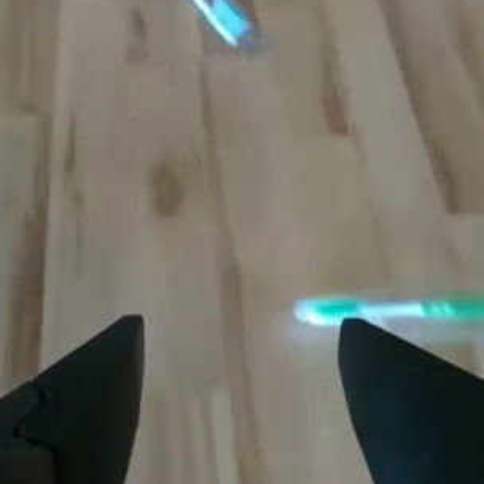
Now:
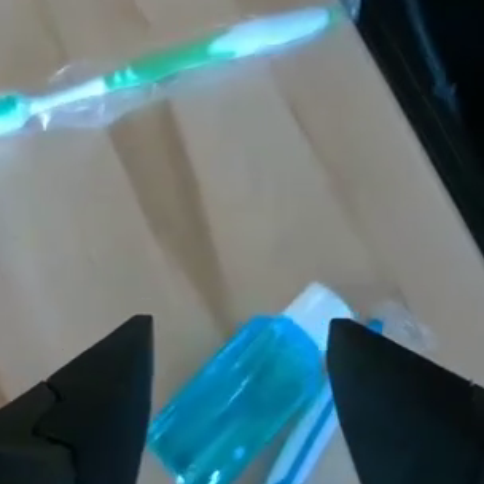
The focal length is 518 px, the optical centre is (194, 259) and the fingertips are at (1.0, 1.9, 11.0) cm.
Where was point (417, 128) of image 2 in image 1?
out of view
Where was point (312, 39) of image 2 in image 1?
out of view
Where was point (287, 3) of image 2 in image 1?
out of view
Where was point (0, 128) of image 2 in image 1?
[335, 320]
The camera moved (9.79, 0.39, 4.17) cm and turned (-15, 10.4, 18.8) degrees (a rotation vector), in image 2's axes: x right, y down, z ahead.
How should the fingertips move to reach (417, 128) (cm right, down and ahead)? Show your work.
Same point in image 1: out of view, so can't triangulate
Depth ≈ 24.1 cm
Right of the camera ≈ 10.5 cm
Down from the camera ≈ -6.2 cm
Offset = (right, down, depth) − fingertips = (10.5, -6.2, 24.1) − (1.0, 1.9, 11.0) = (9.5, -8.1, 13.1) cm
If I closed now, would that point be between the fingertips? no
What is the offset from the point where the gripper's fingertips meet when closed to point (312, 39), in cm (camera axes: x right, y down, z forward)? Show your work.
Same point in image 1: out of view, so can't triangulate
Depth ≈ 24.7 cm
Right of the camera = (x − centre x) × depth / focal length = (312 − 194) × 24.7 / 518 = 5.6 cm
Down from the camera = (y − centre y) × depth / focal length = (39 − 259) × 24.7 / 518 = -10.5 cm
Offset = (right, down, depth) − fingertips = (5.6, -10.5, 24.7) − (1.0, 1.9, 11.0) = (4.6, -12.4, 13.7) cm
If I closed now, would that point be between the fingertips? no
